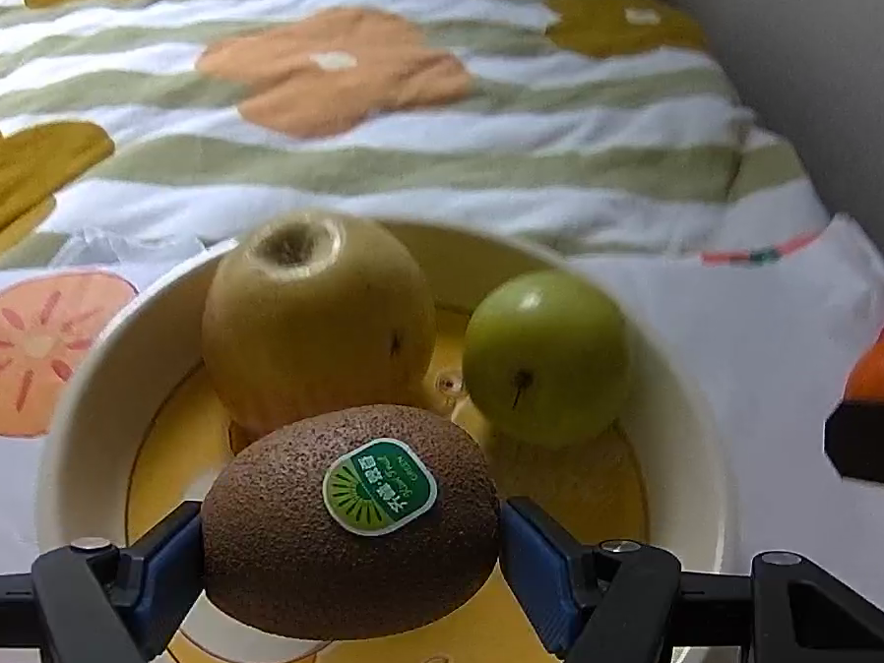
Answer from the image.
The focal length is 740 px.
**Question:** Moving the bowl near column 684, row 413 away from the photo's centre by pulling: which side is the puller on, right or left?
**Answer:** Right.

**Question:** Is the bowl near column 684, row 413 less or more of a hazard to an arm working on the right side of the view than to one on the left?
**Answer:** More.

